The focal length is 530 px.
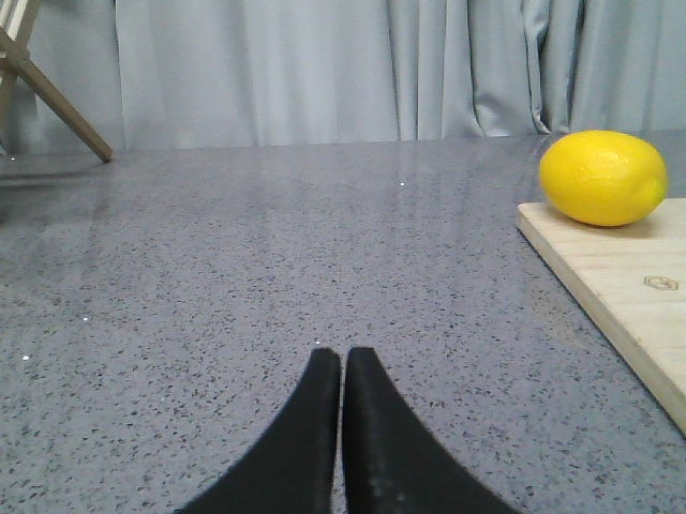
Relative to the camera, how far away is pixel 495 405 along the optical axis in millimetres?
238

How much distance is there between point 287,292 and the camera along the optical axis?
0.34 meters

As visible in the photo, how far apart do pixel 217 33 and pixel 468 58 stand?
1.080ft

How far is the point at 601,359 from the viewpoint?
0.873 ft

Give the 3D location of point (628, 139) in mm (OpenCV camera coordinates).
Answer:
(188, -64, 352)

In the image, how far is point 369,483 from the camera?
0.07m

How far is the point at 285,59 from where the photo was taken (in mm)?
703

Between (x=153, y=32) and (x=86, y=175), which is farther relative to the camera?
(x=153, y=32)

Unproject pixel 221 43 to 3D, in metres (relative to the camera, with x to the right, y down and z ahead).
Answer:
(-0.158, -0.249, 0.686)

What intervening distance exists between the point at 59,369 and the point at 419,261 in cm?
23.1

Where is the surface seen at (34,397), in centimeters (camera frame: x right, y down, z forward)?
(-14.8, 7.7, 25.5)

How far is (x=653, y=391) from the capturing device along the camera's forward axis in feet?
0.78

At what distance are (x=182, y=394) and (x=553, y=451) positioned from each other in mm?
166

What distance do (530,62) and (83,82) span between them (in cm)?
58.1

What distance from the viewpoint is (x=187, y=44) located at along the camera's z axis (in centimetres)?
68.4

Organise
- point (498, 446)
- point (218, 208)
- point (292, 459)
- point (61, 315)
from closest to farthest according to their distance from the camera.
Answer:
point (292, 459), point (498, 446), point (61, 315), point (218, 208)

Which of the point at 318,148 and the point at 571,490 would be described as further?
the point at 318,148

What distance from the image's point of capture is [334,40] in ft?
2.27

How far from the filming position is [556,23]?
67.1cm

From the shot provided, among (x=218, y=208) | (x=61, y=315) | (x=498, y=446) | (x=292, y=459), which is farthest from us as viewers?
(x=218, y=208)

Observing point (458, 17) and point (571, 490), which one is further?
point (458, 17)

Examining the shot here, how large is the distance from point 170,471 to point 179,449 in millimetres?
12

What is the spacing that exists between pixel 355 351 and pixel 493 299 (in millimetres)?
230
